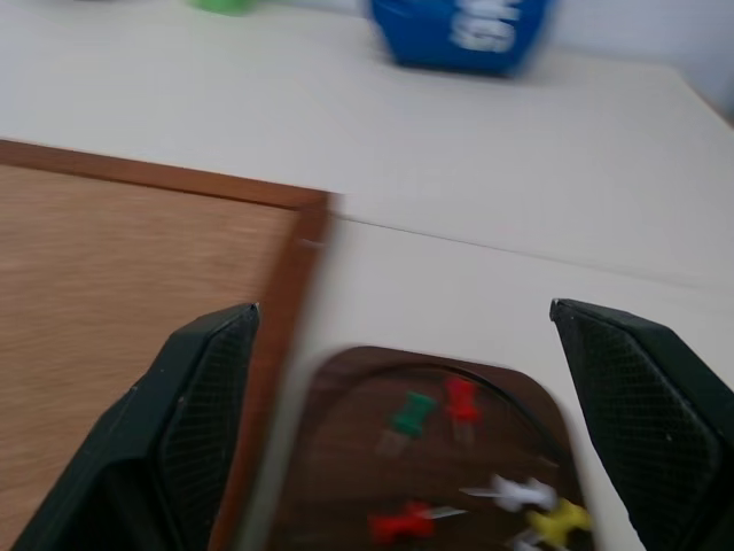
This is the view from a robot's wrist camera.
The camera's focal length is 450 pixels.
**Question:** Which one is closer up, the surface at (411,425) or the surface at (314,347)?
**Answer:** the surface at (411,425)

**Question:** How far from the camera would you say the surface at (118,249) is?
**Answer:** about 0.181 m

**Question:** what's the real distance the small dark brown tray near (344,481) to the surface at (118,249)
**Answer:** about 0.127 m

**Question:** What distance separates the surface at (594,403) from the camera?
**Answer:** about 0.086 m

